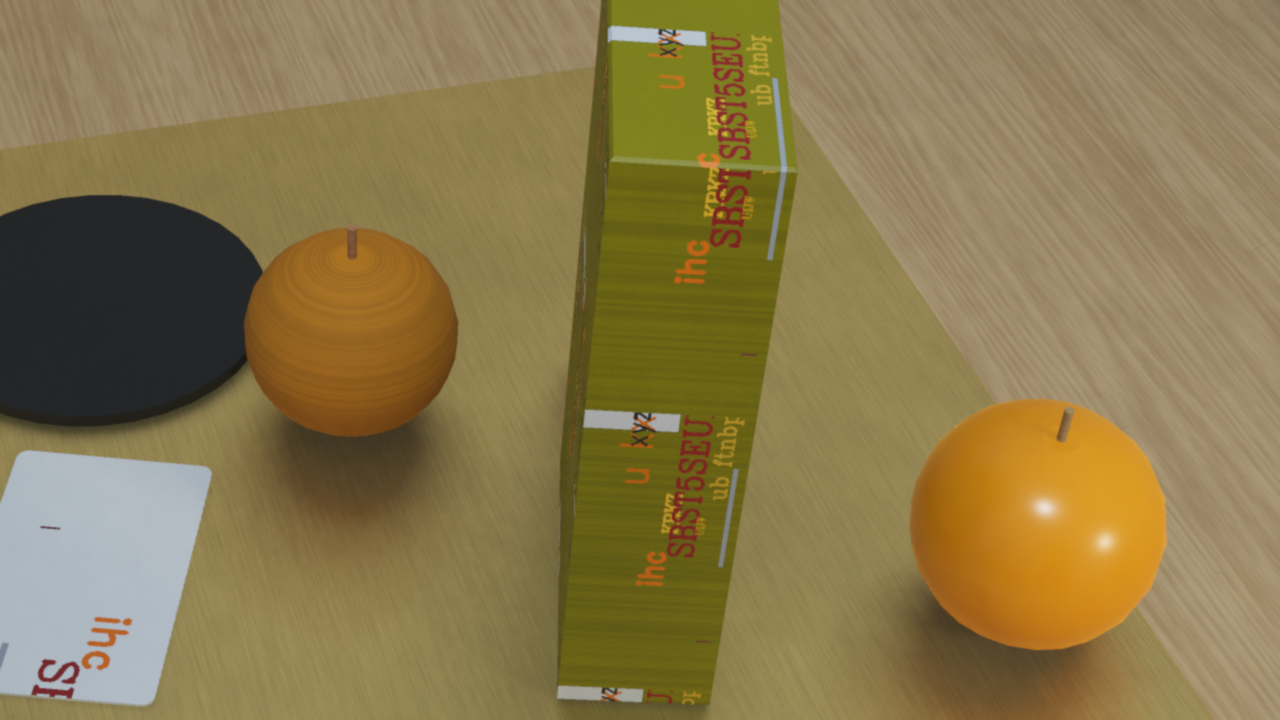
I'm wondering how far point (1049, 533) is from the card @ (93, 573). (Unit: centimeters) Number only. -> 25.0
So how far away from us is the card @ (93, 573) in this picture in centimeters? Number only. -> 61.1
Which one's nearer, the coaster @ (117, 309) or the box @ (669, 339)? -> box
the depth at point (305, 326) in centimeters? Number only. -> 62.3
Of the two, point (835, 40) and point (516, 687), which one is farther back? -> point (835, 40)
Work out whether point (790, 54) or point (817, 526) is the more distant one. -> point (790, 54)
